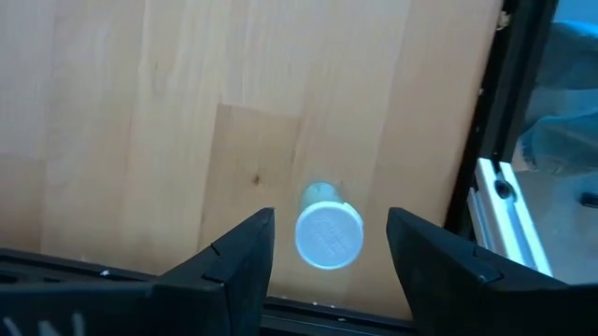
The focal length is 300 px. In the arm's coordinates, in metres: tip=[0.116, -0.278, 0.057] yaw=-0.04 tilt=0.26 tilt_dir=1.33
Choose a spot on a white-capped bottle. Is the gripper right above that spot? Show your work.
White-capped bottle: at (327, 234)
Where the gripper would land: (325, 215)
Offset right in the image ~ 0.000 m
Offset up in the image ~ -0.007 m
Image right, in the arm's axes = (cos(yaw), sin(yaw)) = (cos(-0.04), sin(-0.04)) = (0.999, -0.040)
Image up, in the arm's axes = (-sin(yaw), cos(yaw)) = (0.040, 0.999)
Move = offset right * image right + offset up * image up = 0.000 * (0.999, -0.040) + (-0.007) * (0.040, 0.999) = (0.000, -0.007) m
Goal = tip + move = (0.116, -0.278) + (0.000, -0.007) = (0.116, -0.285) m
Distance to move = sqrt(0.000**2 + (-0.007)**2) = 0.007 m
Lined up (within 0.02 m)? 0.007 < 0.02, so yes
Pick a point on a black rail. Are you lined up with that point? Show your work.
Black rail: at (509, 104)
Where the gripper would land: (325, 215)
Offset right in the image ~ 0.113 m
Offset up in the image ~ 0.051 m
Image right, in the arm's axes = (cos(yaw), sin(yaw)) = (cos(-0.04), sin(-0.04)) = (0.999, -0.040)
Image up, in the arm's axes = (-sin(yaw), cos(yaw)) = (0.040, 0.999)
Move = offset right * image right + offset up * image up = 0.113 * (0.999, -0.040) + 0.051 * (0.040, 0.999) = (0.115, 0.046) m
Goal = tip + move = (0.116, -0.278) + (0.115, 0.046) = (0.231, -0.232) m
Distance to move = sqrt(0.115**2 + 0.046**2) = 0.124 m
Lined up (within 0.02 m)? 0.124 >= 0.02, so no
